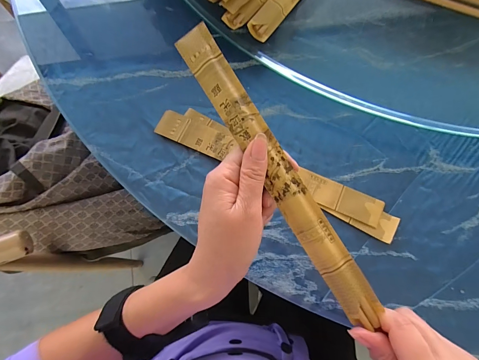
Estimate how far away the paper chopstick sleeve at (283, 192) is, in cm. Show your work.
Endpoints: (187, 33), (378, 332)
Real size ~ 27.8 cm
Apparent size = sqrt((378 - 187)**2 + (332 - 33)**2) = 355 px
Focal length ~ 290 px
Distance = focal length * real size / apparent size = 290 * 27.8 / 355 = 22.7 cm
